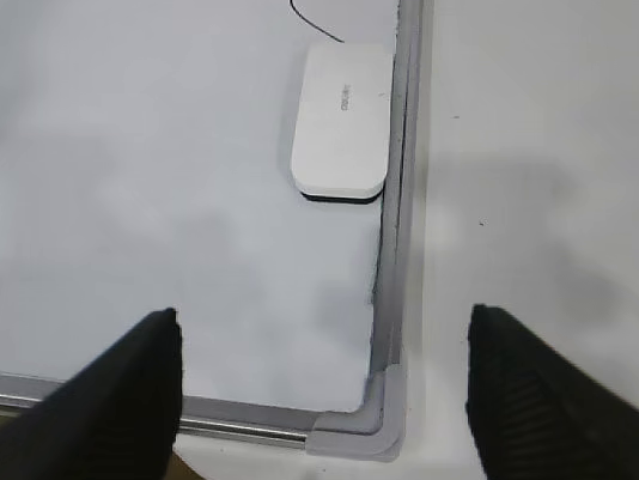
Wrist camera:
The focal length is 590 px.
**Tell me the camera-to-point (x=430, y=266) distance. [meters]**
0.369 meters

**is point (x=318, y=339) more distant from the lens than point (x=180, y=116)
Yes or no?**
no

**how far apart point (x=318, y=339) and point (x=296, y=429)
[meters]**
0.051 meters

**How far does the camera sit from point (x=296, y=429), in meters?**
0.313 meters

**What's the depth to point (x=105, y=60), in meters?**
0.463 meters

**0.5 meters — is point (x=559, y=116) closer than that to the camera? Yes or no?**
yes

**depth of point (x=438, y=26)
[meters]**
0.486 meters

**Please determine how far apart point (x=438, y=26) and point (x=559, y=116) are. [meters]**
0.128 meters

